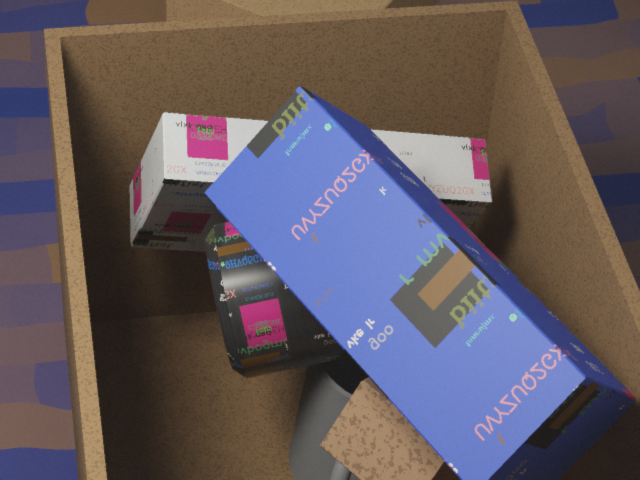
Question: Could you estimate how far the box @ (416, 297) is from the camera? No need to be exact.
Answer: 78 cm

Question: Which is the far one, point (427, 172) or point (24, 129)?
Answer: point (24, 129)

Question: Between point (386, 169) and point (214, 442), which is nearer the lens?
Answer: point (386, 169)

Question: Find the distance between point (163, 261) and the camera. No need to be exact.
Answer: 107 cm

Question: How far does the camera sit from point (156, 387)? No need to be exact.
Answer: 106 cm

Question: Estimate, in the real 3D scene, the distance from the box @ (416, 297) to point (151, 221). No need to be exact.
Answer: 22 cm

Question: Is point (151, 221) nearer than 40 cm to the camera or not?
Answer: no

